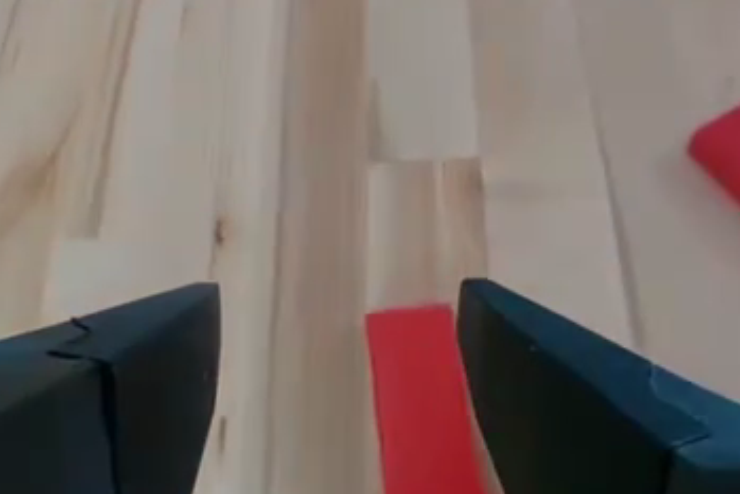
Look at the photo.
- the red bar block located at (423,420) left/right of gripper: right
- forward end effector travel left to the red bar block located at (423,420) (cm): 8.3
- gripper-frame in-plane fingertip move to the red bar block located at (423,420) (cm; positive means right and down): [3.7, 8.7]
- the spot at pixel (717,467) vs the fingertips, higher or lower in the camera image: lower
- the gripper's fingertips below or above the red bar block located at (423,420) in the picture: above
